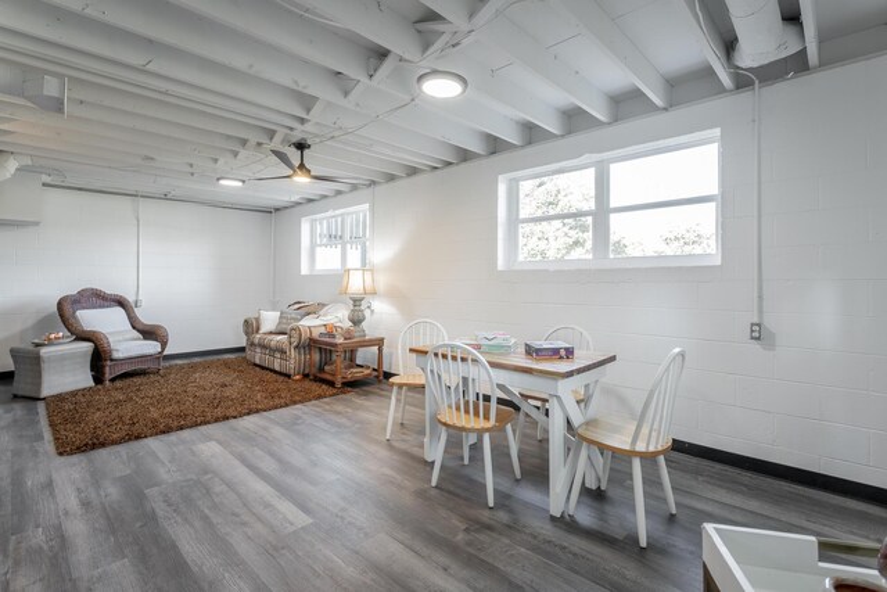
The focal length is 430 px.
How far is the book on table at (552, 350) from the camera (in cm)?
243.0
